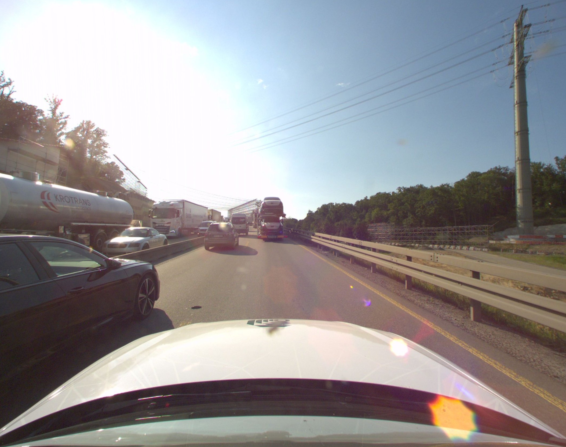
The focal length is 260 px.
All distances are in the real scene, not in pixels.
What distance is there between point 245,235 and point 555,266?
213 feet

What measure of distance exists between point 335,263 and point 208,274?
4673 mm

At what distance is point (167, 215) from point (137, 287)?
80.3 ft

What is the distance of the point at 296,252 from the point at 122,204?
11223mm

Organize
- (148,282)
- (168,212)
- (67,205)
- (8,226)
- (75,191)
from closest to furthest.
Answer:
1. (148,282)
2. (8,226)
3. (67,205)
4. (75,191)
5. (168,212)

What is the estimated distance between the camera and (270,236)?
2141 cm

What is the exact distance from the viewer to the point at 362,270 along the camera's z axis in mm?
8510

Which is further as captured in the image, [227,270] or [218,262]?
[218,262]

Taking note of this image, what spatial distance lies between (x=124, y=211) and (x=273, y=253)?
996cm

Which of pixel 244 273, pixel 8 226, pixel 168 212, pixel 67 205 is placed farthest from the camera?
pixel 168 212

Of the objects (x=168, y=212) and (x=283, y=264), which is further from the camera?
(x=168, y=212)

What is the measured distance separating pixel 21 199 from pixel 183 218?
18.7 m

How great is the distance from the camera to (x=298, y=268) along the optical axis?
874 cm

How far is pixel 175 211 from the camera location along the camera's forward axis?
2478 cm

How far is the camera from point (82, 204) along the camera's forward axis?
11805 mm

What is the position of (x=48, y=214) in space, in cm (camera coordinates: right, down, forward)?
(-951, -35, 993)

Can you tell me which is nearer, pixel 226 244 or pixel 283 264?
pixel 283 264

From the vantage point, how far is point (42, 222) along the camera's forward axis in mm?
9740

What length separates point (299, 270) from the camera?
837 cm

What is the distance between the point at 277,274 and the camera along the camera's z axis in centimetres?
771

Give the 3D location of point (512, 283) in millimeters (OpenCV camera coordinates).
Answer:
(27872, 7264, 33977)

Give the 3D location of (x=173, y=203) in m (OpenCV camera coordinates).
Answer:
(-10.73, -1.93, 24.80)

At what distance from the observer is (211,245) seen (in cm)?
1447
